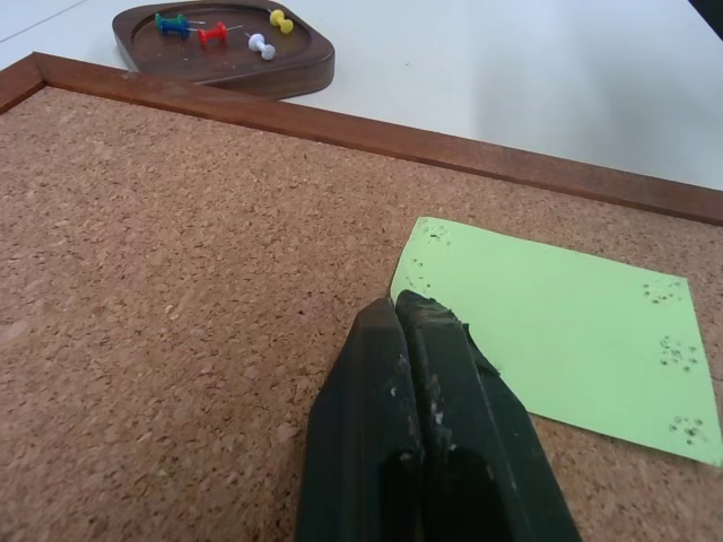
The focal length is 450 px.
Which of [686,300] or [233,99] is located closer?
[686,300]

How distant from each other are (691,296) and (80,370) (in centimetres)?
15.6

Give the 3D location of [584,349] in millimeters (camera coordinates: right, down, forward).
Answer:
(54, 18, 107)

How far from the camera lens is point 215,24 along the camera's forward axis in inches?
8.71

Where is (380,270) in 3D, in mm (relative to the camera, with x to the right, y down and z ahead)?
(5, -1, 119)

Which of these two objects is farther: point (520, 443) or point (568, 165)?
point (568, 165)

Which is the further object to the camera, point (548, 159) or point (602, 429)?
point (548, 159)

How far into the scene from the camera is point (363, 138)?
15.7 centimetres

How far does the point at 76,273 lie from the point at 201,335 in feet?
0.124

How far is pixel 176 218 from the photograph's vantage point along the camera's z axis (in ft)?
0.409

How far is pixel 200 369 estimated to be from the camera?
0.095m

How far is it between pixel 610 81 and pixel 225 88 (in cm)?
20.7

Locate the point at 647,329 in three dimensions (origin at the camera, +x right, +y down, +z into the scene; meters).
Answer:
(0.074, 0.014, 0.113)

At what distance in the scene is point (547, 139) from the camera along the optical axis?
193 mm

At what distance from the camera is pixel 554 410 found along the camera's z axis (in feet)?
0.315

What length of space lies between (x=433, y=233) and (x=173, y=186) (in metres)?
0.079

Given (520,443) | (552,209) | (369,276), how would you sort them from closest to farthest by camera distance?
1. (520,443)
2. (369,276)
3. (552,209)

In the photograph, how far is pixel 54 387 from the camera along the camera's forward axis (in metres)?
0.089

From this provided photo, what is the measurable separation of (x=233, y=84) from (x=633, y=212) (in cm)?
16.0

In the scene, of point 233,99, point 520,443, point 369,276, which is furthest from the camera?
point 233,99

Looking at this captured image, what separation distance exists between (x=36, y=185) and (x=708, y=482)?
7.21 inches

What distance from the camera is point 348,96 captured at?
204 millimetres

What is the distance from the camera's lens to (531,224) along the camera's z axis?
0.454 feet
